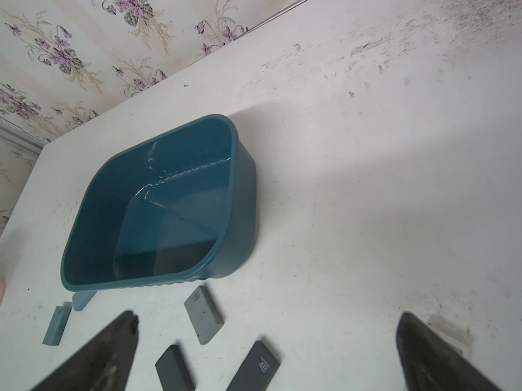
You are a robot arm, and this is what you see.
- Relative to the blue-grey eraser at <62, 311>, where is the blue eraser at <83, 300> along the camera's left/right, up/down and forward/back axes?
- 36 mm right, 19 mm up and 11 mm back.
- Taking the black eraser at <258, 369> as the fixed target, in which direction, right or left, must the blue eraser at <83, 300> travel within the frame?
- Right.
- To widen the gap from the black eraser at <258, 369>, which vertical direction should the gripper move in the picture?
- Up.
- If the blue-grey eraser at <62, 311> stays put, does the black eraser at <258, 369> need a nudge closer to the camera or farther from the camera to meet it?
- Farther.
